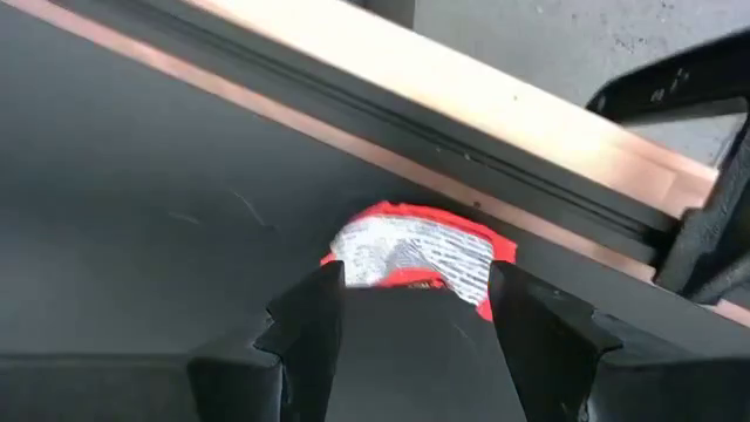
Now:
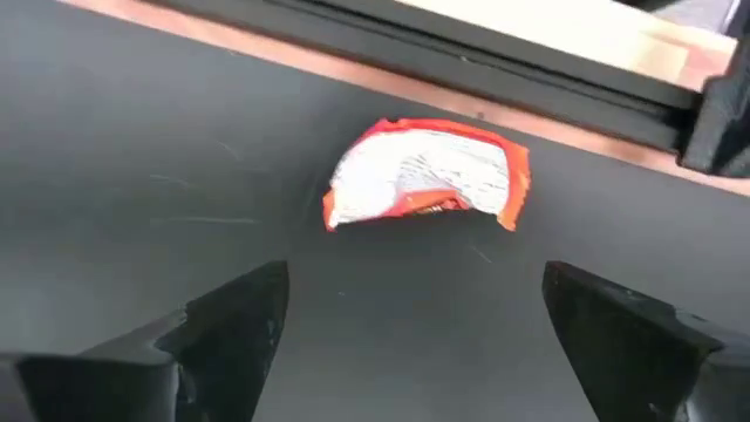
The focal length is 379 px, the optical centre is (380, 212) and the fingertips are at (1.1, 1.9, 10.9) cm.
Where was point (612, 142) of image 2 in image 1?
[598, 247]
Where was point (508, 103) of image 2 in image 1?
[504, 200]
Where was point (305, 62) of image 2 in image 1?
[331, 137]
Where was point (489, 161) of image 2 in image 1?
[476, 254]
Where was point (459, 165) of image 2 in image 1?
[448, 255]
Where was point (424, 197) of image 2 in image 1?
[414, 274]
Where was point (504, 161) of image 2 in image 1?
[491, 256]
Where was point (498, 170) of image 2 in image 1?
[483, 264]
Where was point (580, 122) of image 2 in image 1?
[570, 227]
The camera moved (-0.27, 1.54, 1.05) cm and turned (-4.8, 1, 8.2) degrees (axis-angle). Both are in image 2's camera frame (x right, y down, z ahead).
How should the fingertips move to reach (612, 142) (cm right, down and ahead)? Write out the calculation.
In image 1: (598, 247)
Lens distortion: small
With the camera's turn undone = (598, 247) rotated by (4.8, -1, -8.2) degrees = (590, 184)
Parallax in y = 184 - 142 = 42 px
Pixels from centre = 184 - 212 = -28 px
Depth = (focal length * move down - pixels from centre * move ahead) / parallax = (379 * 1.54 - (-28) * 1.05) / 42 = (583.66 - (-29.4)) / 42 = 613.06 / 42 = 14.6 cm
Right of the camera = (x - centre x) * depth / focal length = (612 - 380) * 14.6 / 379 = 8.9 cm
Down from the camera = (y - centre y) * depth / focal length = (142 - 212) * 14.6 / 379 = -2.7 cm
Offset = (right, down, depth) - fingertips = (8.9, -2.7, 14.6) - (1.1, 1.9, 10.9) = (7.8, -4.6, 3.7) cm
Between the fingers? no
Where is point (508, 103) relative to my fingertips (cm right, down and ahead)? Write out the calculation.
In image 1: (504, 200)
Lens distortion: small
With the camera's turn undone = (504, 200) rotated by (4.8, -1, -8.2) degrees = (492, 151)
Parallax in y = 151 - 103 = 48 px
Pixels from centre = 151 - 212 = -61 px
Depth = (focal length * move down - pixels from centre * move ahead) / parallax = (379 * 1.54 - (-61) * 1.05) / 48 = (583.66 - (-64.05)) / 48 = 647.71 / 48 = 13.5 cm
Right of the camera = (x - centre x) * depth / focal length = (508 - 380) * 13.5 / 379 = 4.6 cm
Down from the camera = (y - centre y) * depth / focal length = (103 - 212) * 13.5 / 379 = -3.9 cm
Offset = (right, down, depth) - fingertips = (4.6, -3.9, 13.5) - (1.1, 1.9, 10.9) = (3.5, -5.8, 2.6) cm
Between the fingers? no
